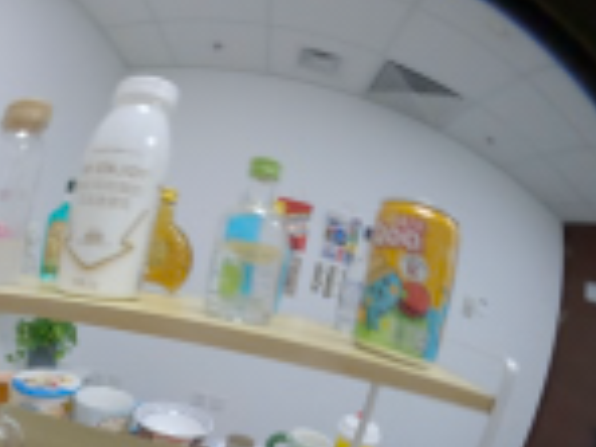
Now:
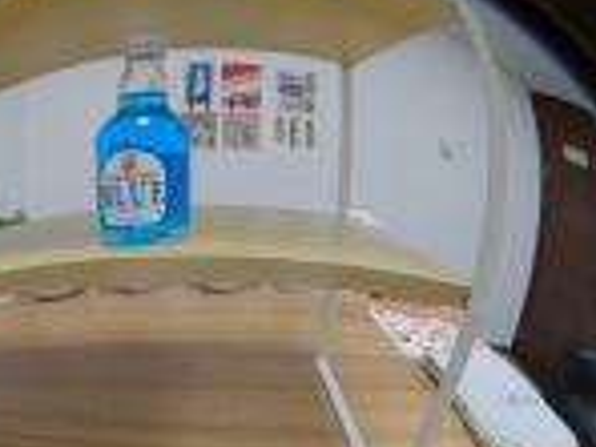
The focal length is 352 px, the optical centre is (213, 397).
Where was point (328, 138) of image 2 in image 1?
[358, 295]
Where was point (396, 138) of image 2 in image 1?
hidden
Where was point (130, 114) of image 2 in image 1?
moved
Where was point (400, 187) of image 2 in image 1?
hidden
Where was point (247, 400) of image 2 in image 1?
out of view
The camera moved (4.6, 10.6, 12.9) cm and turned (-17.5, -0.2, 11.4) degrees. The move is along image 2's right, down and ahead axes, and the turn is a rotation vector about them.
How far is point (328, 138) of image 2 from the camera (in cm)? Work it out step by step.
Match in image 1: (358, 295)
Lens distortion: too large to triangulate
Depth ~ 140.4 cm
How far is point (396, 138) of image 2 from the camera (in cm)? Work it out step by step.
Match in image 1: hidden, so can't triangulate
Depth ~ 134.8 cm
